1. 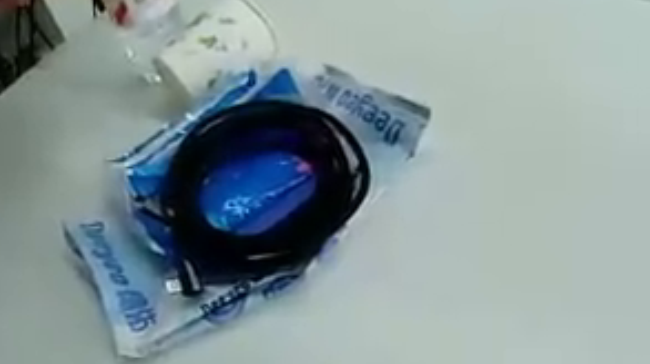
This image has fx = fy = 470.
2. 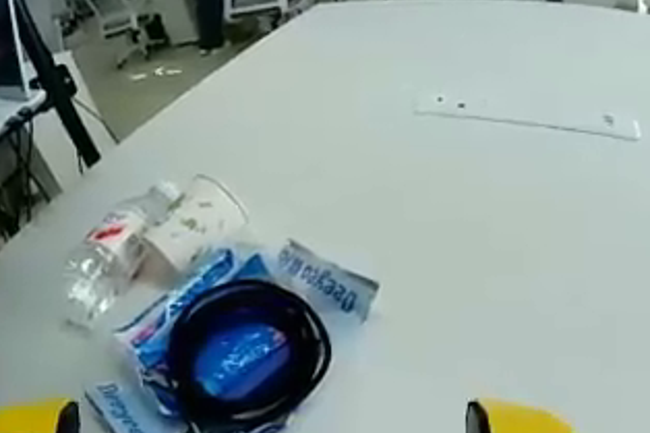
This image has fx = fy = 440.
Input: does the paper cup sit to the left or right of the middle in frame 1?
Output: left
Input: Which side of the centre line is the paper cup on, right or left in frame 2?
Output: left
